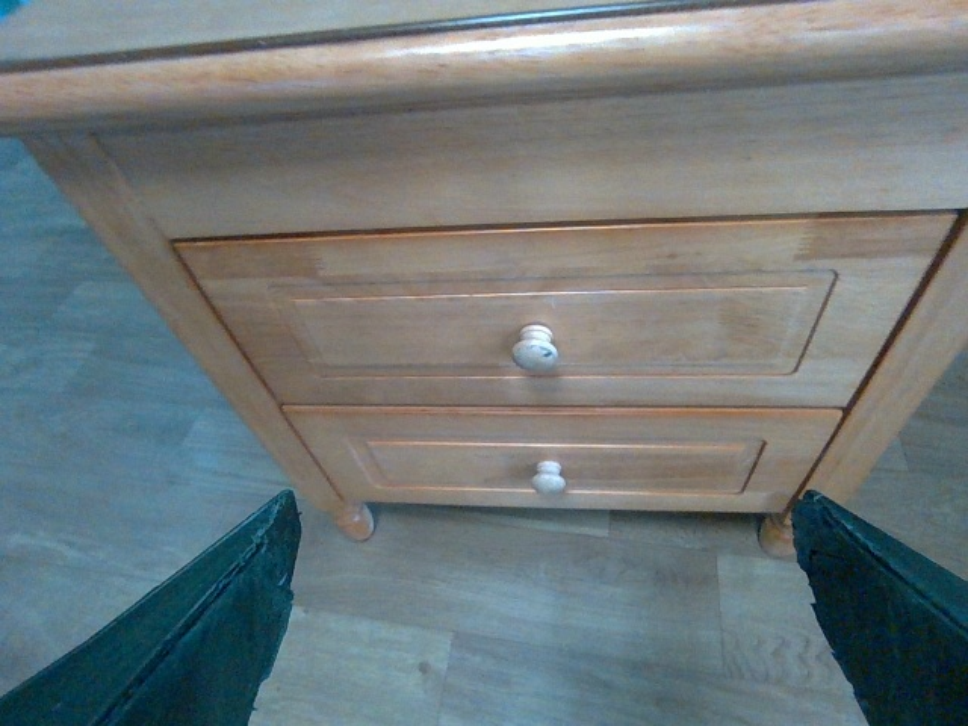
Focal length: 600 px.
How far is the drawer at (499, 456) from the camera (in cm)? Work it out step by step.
True span ≈ 36.6 cm
Opposite edges: (314, 455), (813, 460)
Apparent span = √((813 - 314)² + (460 - 455)²) = 499 px
Distance from the camera = focal length · true span / apparent span = 600 · 36.6 / 499 = 44.0 cm
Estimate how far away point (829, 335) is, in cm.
31.2
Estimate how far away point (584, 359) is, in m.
0.347
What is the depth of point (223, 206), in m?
0.282
